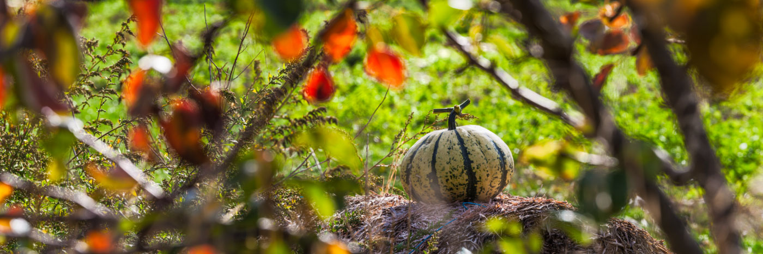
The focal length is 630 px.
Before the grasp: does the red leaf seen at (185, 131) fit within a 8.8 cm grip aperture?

yes

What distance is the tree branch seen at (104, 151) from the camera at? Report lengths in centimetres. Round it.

78 cm

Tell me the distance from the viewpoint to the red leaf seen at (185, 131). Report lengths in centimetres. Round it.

68 cm

